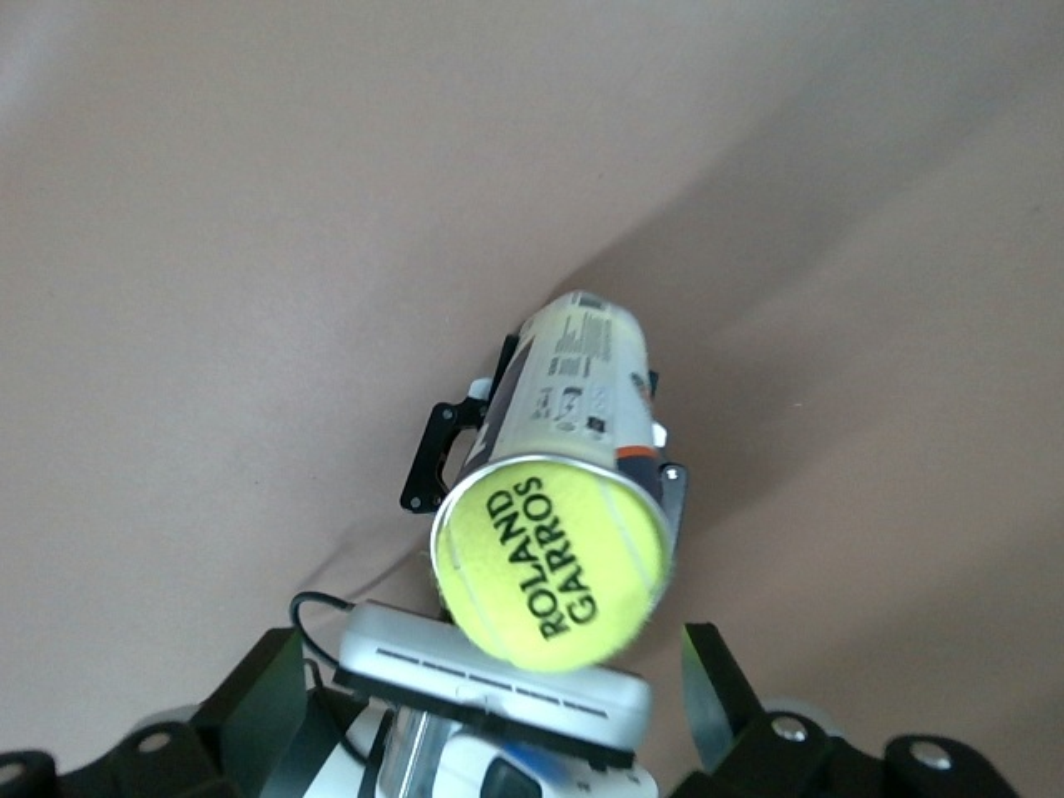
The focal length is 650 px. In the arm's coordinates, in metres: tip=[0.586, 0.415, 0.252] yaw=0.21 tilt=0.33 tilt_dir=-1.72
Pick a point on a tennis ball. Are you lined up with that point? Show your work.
Tennis ball: at (552, 556)
Going straight down, the gripper lands at: (509, 562)
Error right in the picture: about 0.013 m
Error up in the picture: about 0.002 m
Picture right, in the arm's axes = (cos(yaw), sin(yaw)) = (cos(0.21), sin(0.21)) = (0.978, 0.208)
Picture up, in the arm's axes = (-sin(yaw), cos(yaw)) = (-0.208, 0.978)
Move = error right * picture right + error up * picture up = 0.013 * (0.978, 0.208) + 0.002 * (-0.208, 0.978) = (0.012, 0.005) m
Goal = tip + move = (0.586, 0.415) + (0.012, 0.005) = (0.598, 0.420) m
Length of the move = sqrt(0.012^2 + 0.005^2) = 0.013 m
Lined up (within 0.02 m)? 0.013 < 0.02, so yes
